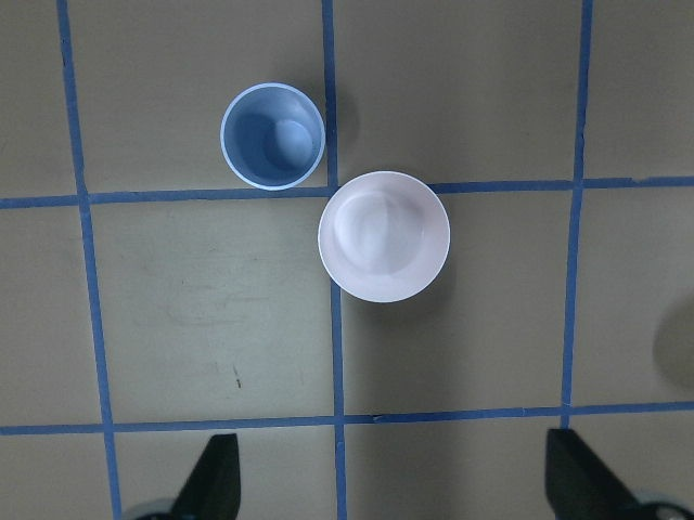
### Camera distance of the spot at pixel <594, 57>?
18.6 inches

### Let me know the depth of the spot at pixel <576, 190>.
19.4 inches

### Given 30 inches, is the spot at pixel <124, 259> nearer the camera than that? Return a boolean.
True

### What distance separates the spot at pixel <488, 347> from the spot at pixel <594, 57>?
11.8 inches

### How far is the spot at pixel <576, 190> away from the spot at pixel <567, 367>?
7.3 inches

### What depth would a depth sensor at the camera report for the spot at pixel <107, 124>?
18.6 inches

